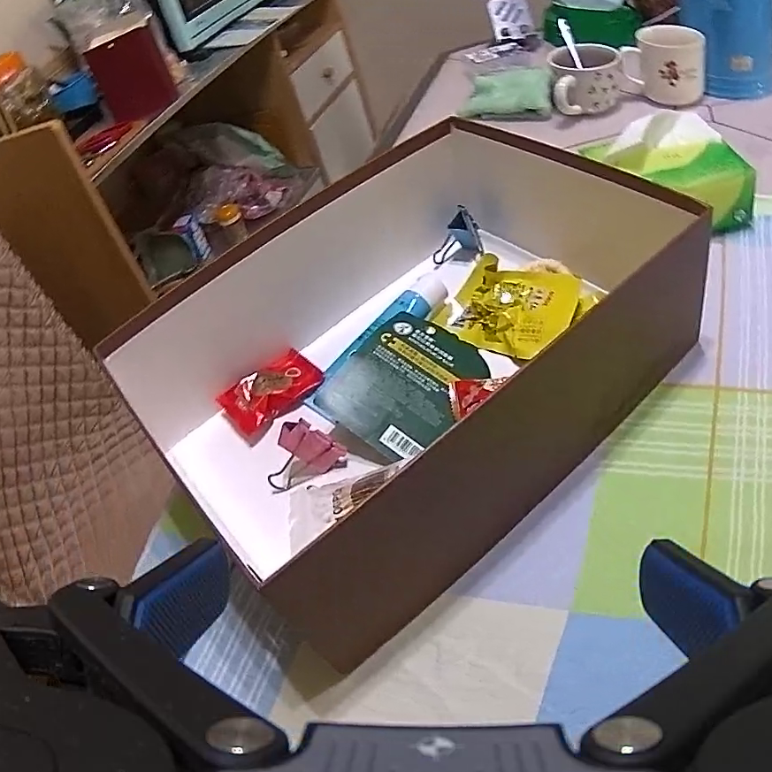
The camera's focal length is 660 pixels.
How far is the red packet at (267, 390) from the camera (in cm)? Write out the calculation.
Physical size ≈ 7.6 cm
Opposite edges: (231, 420), (307, 360)
Size in the image = √((307 − 231)² + (420 − 360)²) = 97 px
Distance = focal length × physical size ÷ size in the image = 660 × 7.6 ÷ 97 = 51.7 cm
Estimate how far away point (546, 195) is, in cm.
49.2
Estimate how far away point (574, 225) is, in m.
0.490
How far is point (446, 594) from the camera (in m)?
0.370
